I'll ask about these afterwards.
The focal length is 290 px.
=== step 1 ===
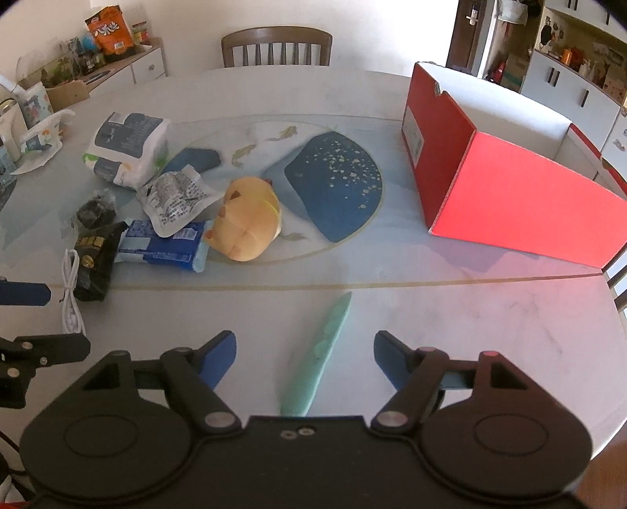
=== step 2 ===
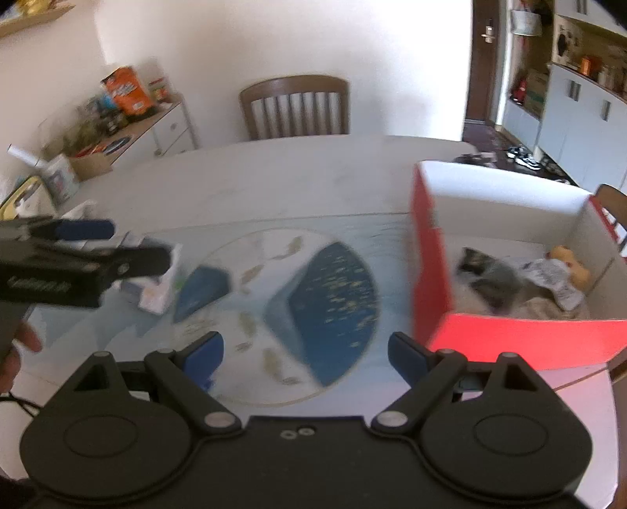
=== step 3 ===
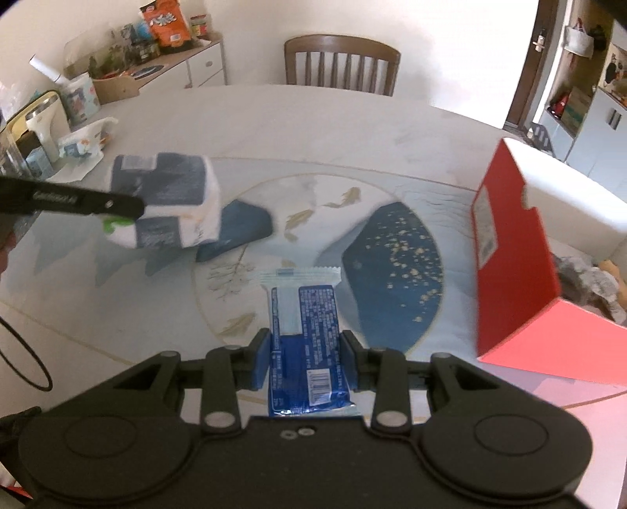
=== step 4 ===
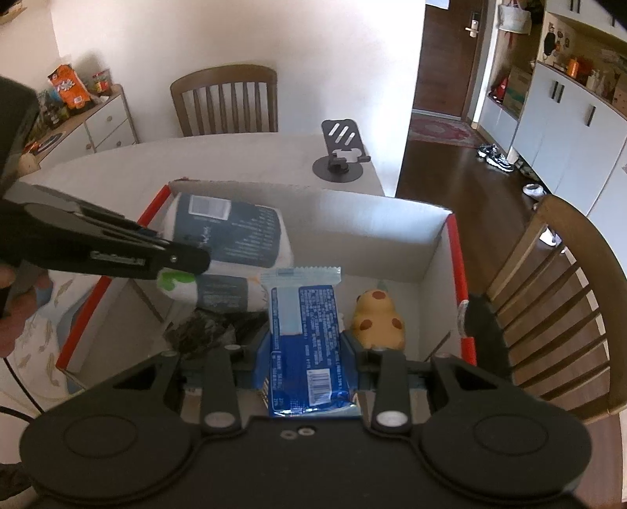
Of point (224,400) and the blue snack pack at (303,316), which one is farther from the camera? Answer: blue snack pack at (303,316)
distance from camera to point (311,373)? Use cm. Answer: 12.3
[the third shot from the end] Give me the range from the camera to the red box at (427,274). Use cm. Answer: 24.6
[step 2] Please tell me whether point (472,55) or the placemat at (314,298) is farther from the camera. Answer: point (472,55)
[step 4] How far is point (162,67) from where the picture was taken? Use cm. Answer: 90.3
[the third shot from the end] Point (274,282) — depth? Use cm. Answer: 34.8
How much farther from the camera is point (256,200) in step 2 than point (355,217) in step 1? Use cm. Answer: 21.4
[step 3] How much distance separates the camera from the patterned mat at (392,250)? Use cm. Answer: 28.0
